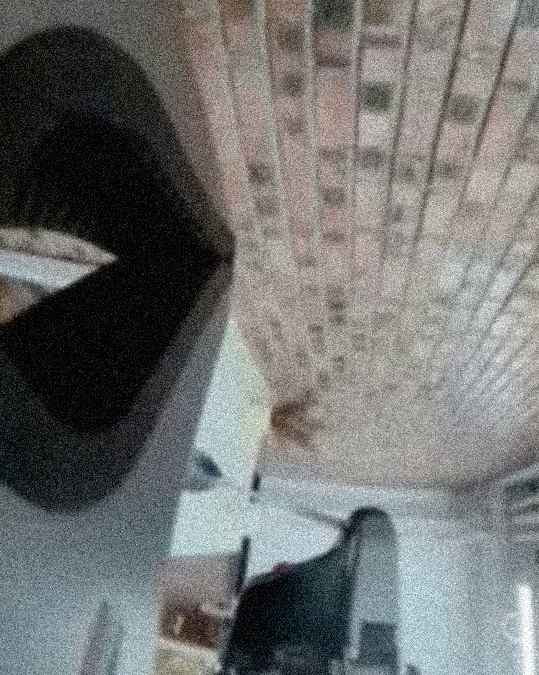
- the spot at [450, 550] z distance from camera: 3.6 m
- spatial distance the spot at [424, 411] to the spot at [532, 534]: 2.1 m
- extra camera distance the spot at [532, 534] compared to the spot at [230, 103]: 2.0 m
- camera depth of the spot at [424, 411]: 1.6 m
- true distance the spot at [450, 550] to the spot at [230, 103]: 4.3 m
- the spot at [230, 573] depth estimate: 3.8 m
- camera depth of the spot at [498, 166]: 0.5 m
